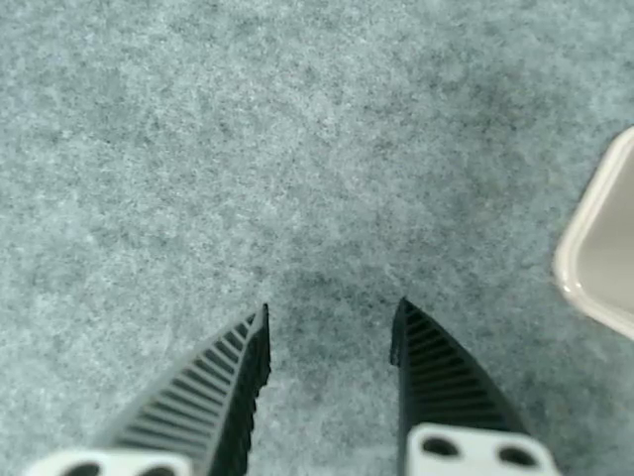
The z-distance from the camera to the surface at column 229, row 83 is 0.12 meters.
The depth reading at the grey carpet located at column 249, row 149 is 0.12 meters.
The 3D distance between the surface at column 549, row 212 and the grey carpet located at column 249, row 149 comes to 0.09 meters.
